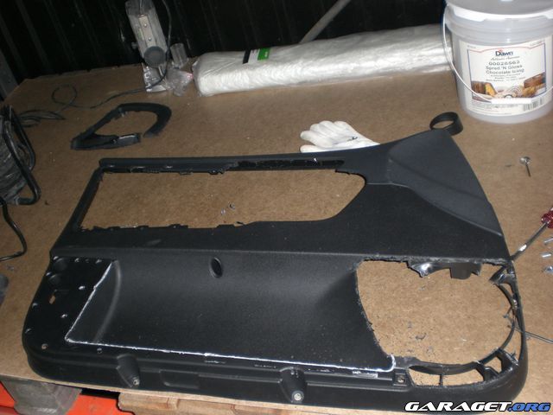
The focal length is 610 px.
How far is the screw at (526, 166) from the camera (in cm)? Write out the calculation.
Endpoints: (527, 156), (528, 176)
Physical size ≈ 4.1 cm
Size in pixels = √((528 - 527)² + (176 - 156)²) = 20 px
Depth = focal length × physical size / size in pixels = 610 × 4.1 / 20 = 125.0 cm
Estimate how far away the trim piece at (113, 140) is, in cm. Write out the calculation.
Endpoints: (70, 143), (171, 109)
Physical size ≈ 31.2 cm
Size in pixels = √((171 - 70)² + (143 - 109)²) = 107 px
Depth = focal length × physical size / size in pixels = 610 × 31.2 / 107 = 177.9 cm
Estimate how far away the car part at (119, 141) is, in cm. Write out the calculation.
Endpoints: (70, 143), (171, 109)
Physical size ≈ 31.3 cm
Size in pixels = √((171 - 70)² + (143 - 109)²) = 107 px
Depth = focal length × physical size / size in pixels = 610 × 31.3 / 107 = 178.4 cm
